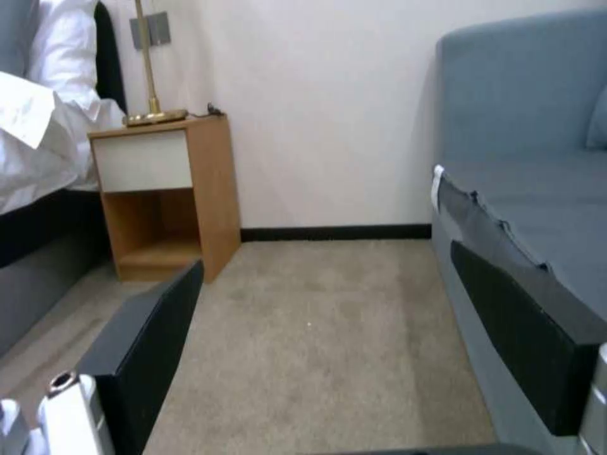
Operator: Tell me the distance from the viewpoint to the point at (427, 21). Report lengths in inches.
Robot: Approx. 42.4 inches.
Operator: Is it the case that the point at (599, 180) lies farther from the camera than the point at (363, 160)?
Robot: Nope.
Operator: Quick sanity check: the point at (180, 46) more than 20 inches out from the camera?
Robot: Yep.
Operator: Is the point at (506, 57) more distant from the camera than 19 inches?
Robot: Yep.
